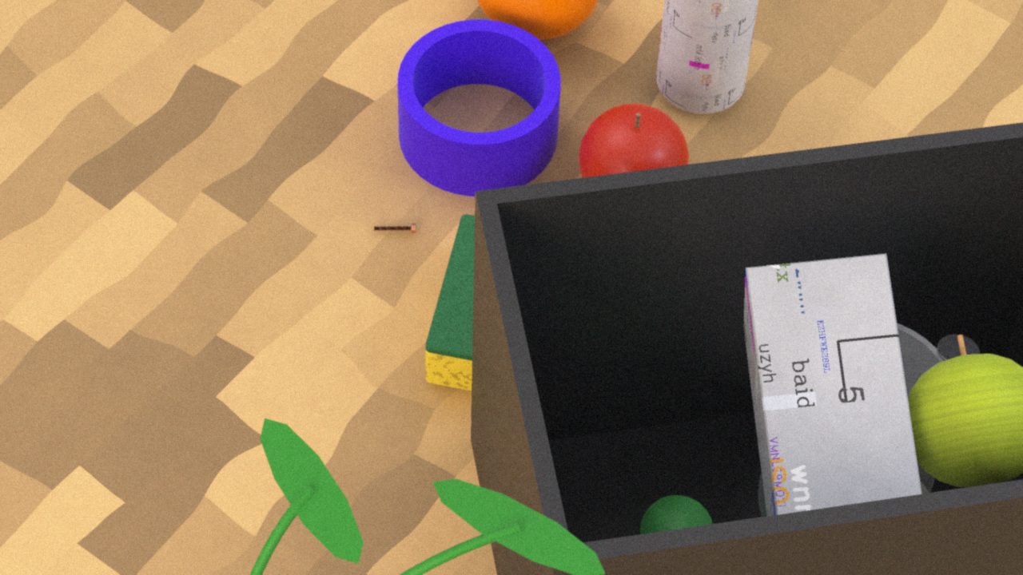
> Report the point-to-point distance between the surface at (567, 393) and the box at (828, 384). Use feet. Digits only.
0.6
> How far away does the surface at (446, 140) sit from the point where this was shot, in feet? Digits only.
4.5
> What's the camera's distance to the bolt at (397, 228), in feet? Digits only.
4.6
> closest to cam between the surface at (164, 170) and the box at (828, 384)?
box at (828, 384)
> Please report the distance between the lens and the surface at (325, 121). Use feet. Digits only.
4.7
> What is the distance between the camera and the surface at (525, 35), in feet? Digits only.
4.7
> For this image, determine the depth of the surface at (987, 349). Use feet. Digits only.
4.3
